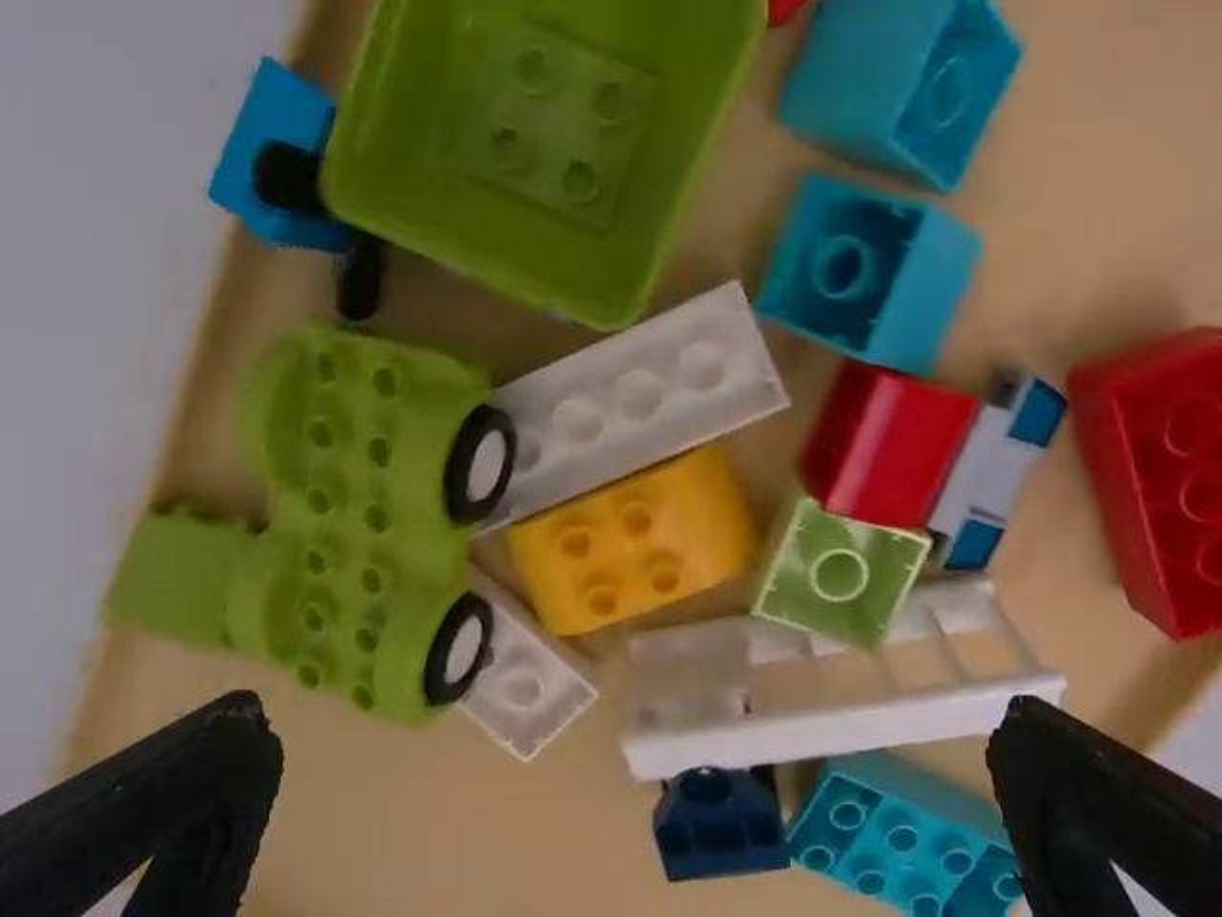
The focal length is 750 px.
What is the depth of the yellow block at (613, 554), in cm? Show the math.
Physical span ~ 5.8 cm
Endpoints: (529, 590), (743, 501)
Span in pixels = sqrt((743 - 529)**2 + (590 - 501)**2) = 232 px
Distance from the camera = focal length * physical span / span in pixels = 750 * 5.8 / 232 = 18.8 cm
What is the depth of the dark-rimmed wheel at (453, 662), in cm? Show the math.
Physical span ~ 2.7 cm
Endpoints: (437, 704), (479, 598)
Span in pixels = sqrt((479 - 437)**2 + (704 - 598)**2) = 114 px
Distance from the camera = focal length * physical span / span in pixels = 750 * 2.7 / 114 = 17.8 cm
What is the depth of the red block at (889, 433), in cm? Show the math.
Physical span ~ 3.3 cm
Endpoints: (851, 516), (914, 379)
Span in pixels = sqrt((914 - 851)**2 + (516 - 379)**2) = 151 px
Distance from the camera = focal length * physical span / span in pixels = 750 * 3.3 / 151 = 16.4 cm
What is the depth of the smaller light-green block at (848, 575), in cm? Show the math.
Physical span ~ 3.4 cm
Endpoints: (769, 552), (906, 593)
Span in pixels = sqrt((906 - 769)**2 + (593 - 552)**2) = 143 px
Distance from the camera = focal length * physical span / span in pixels = 750 * 3.4 / 143 = 17.8 cm
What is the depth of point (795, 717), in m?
0.167
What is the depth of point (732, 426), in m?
0.177
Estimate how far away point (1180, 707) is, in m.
0.201
